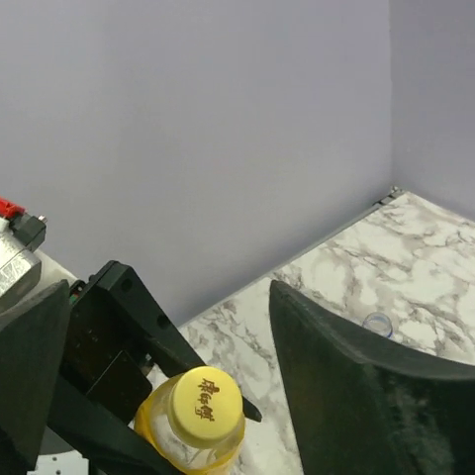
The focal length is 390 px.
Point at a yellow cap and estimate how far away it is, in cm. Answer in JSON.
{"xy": [206, 398], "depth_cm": 15.5}
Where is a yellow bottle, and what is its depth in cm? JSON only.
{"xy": [191, 418], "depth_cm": 15.0}
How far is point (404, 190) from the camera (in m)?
0.873
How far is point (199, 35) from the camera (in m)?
0.556
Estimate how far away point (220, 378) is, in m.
0.160
